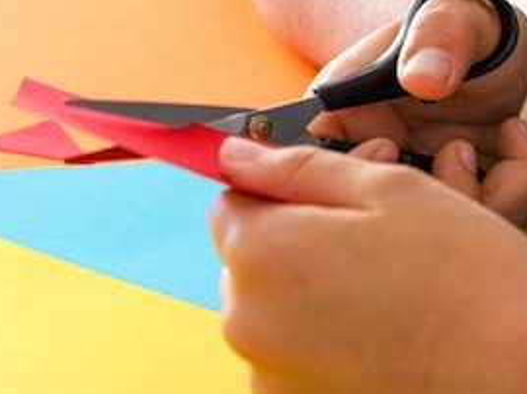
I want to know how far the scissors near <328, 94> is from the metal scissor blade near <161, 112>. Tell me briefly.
roughly 9 cm
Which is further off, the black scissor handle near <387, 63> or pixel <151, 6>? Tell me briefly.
Pixel <151, 6> sits farther back.
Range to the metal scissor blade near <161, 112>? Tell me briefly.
Depth: 86 cm.
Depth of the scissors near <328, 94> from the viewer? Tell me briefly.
It's 93 cm away.
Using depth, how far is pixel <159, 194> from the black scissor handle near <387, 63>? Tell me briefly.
Around 12 cm.
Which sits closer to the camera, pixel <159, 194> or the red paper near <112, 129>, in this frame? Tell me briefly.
The red paper near <112, 129> is nearer.
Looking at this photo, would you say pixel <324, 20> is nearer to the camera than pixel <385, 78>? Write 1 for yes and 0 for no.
0
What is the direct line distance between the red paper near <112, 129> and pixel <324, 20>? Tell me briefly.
My estimate is 30 cm.
